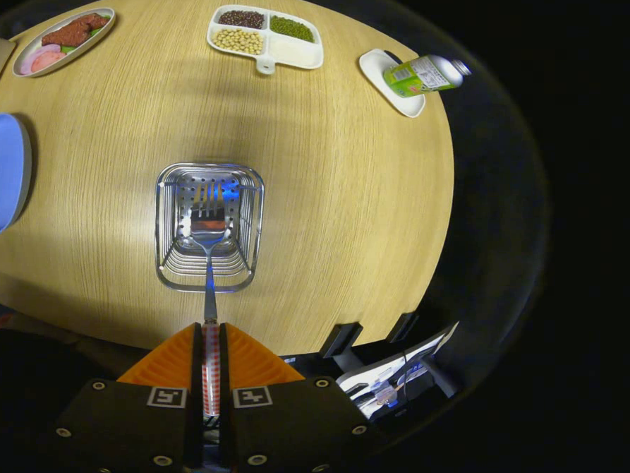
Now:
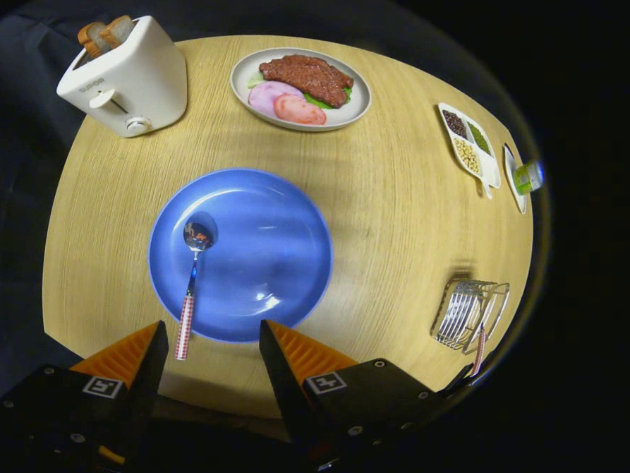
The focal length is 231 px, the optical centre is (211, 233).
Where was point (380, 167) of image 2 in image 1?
[95, 76]
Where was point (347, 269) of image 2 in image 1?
[55, 165]
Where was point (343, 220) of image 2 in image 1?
[54, 128]
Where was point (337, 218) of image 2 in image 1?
[51, 127]
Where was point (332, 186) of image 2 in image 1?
[51, 106]
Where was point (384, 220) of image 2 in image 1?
[87, 119]
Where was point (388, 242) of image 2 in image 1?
[89, 136]
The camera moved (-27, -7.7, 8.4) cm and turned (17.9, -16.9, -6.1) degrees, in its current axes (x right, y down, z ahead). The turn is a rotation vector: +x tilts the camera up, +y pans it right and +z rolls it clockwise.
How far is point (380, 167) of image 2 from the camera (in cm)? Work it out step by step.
Same point in image 1: (95, 76)
Lens distortion: too large to triangulate
Estimated depth ~ 22.3 cm
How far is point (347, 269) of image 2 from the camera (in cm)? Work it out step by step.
Same point in image 1: (55, 165)
Lens distortion: too large to triangulate
Estimated depth ~ 22.8 cm
